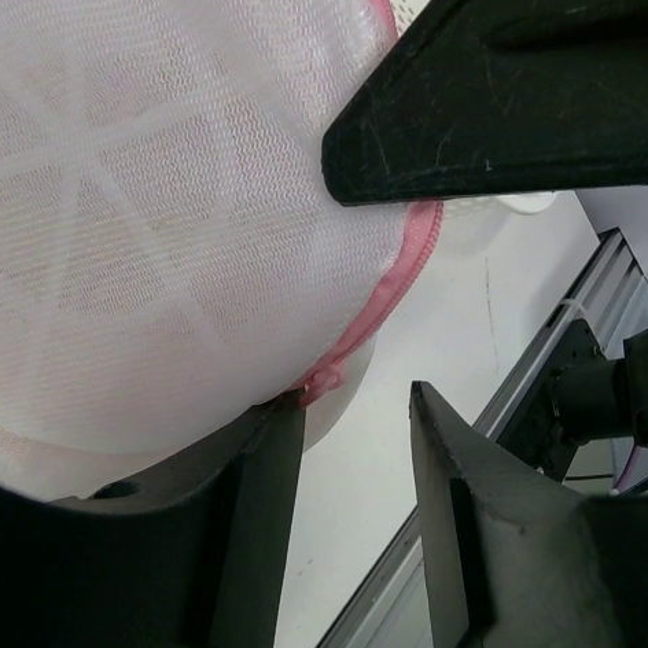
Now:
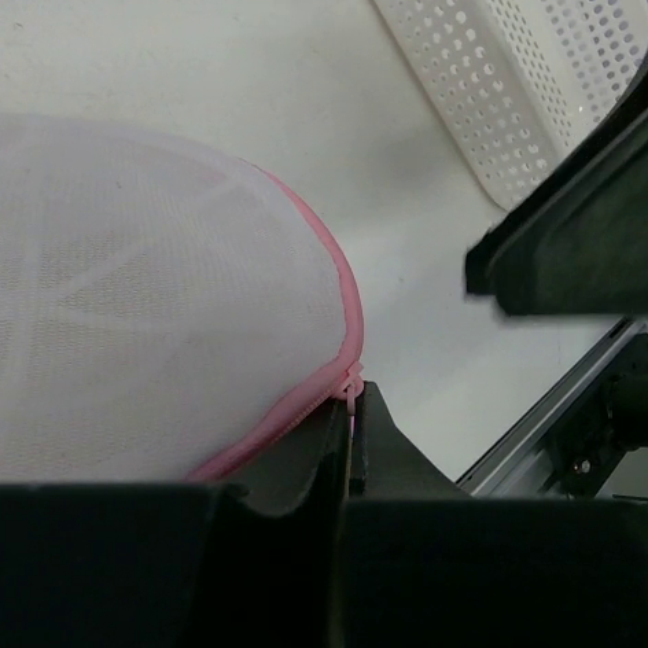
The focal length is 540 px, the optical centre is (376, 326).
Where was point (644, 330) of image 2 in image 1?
[579, 315]
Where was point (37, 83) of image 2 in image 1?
out of view
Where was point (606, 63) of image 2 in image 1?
hidden
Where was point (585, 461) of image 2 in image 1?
[538, 468]
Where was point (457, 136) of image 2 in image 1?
hidden
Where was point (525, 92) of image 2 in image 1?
hidden
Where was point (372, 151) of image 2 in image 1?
hidden
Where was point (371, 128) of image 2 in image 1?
hidden
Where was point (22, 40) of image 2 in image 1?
out of view
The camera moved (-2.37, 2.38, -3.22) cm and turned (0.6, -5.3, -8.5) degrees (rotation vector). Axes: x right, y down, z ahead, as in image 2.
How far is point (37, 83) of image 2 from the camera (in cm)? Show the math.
Same point in image 1: out of view, so can't triangulate
Depth by eye ≈ 23.9 cm
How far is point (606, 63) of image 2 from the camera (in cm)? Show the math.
Same point in image 1: hidden, so can't triangulate
Depth by eye ≈ 49.1 cm
